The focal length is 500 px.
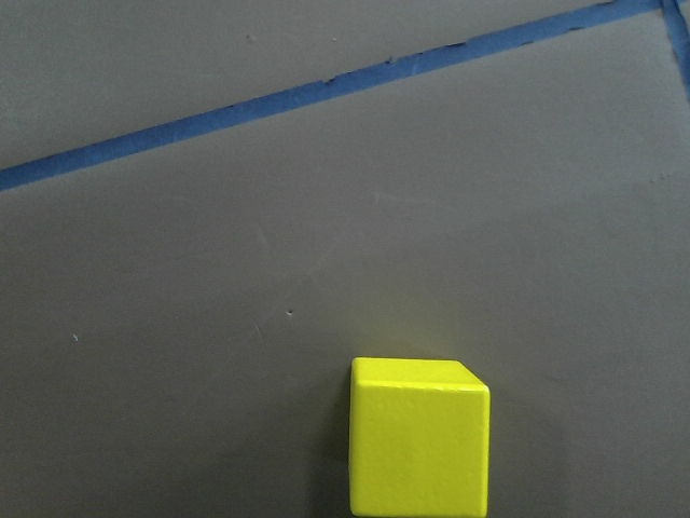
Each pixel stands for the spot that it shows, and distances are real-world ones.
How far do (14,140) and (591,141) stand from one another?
273 mm

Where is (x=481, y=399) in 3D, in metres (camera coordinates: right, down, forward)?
(0.050, 0.051, 0.184)

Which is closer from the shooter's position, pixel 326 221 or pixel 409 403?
pixel 409 403

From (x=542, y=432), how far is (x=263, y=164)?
180mm

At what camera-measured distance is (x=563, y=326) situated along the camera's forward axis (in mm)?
233

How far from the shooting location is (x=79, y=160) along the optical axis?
237 millimetres

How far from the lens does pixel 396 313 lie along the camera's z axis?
234mm

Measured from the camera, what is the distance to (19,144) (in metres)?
0.238

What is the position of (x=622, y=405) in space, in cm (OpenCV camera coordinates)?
(12.8, 6.6, 23.2)

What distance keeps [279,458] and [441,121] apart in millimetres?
175

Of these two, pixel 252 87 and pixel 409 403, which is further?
pixel 252 87

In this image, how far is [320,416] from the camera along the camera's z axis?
234 mm

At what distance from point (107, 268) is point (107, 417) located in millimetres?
70

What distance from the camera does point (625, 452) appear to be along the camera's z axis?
0.232 metres

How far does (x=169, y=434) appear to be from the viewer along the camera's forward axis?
0.235 m

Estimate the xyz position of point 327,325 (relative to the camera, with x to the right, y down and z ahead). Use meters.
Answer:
(-0.009, 0.030, 0.234)

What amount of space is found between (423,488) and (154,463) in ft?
0.423

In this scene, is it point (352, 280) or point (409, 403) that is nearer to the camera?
point (409, 403)

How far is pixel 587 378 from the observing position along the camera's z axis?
0.232m

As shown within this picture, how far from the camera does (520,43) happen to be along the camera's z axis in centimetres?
23.6

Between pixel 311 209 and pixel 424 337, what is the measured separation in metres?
0.080
